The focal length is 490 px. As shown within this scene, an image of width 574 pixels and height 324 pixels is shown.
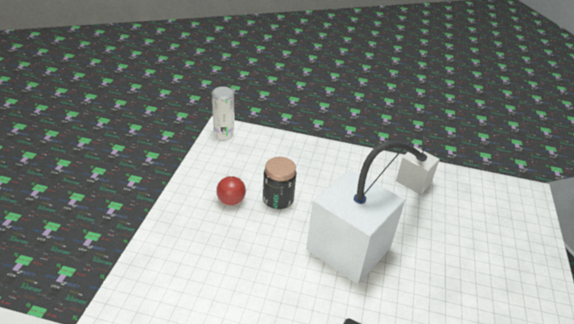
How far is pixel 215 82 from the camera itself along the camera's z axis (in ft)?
9.375

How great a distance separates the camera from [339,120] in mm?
2650

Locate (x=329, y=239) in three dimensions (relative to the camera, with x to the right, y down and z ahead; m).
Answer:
(0.082, 0.150, 0.943)

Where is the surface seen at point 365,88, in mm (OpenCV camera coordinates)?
(465, -441, 2921)

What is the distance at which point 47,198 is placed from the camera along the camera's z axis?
2077 mm

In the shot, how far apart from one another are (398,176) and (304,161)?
23.1cm

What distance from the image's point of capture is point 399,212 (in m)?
0.948

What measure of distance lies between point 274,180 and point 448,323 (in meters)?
0.436

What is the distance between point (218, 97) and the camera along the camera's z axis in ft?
3.876

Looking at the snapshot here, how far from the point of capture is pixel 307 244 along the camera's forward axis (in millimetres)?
998

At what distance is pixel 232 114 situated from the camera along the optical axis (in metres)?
1.226

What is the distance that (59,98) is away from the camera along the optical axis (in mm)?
2632

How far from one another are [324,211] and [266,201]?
209 millimetres

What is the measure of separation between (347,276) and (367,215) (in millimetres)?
146

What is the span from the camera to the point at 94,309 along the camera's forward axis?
877 millimetres

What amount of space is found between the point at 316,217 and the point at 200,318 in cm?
27.9

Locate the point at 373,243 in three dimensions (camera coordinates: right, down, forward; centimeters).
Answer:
(15.7, 14.8, 89.6)
